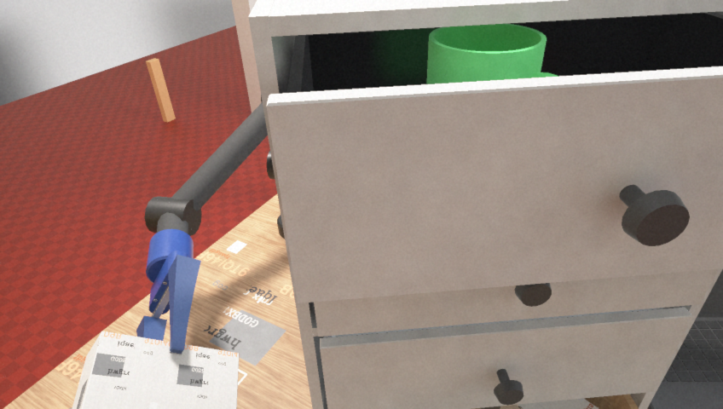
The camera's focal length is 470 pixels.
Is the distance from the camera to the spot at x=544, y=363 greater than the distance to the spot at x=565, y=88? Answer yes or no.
Yes.

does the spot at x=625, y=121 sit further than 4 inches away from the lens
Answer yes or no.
Yes.

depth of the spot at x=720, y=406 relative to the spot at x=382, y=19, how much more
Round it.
~14 inches.

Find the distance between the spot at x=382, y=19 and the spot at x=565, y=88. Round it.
~5 inches.

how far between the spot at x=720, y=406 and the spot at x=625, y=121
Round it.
~25 inches.

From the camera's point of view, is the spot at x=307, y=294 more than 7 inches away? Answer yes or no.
Yes.

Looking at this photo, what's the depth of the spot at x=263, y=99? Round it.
~12 inches.

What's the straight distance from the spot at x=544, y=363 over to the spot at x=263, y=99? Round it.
~14 inches.

